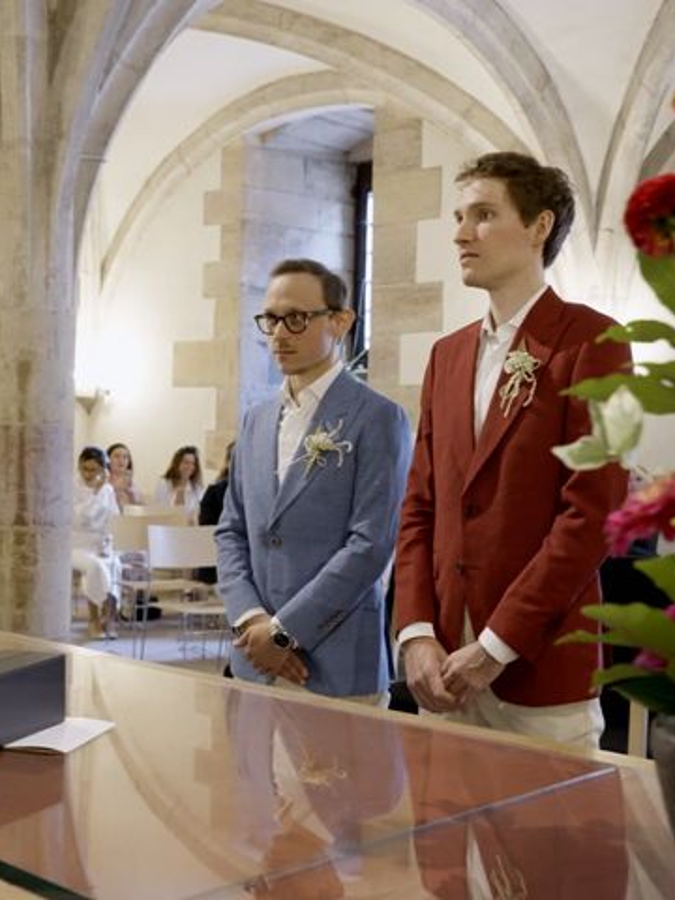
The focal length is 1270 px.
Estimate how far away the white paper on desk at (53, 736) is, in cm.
147.9
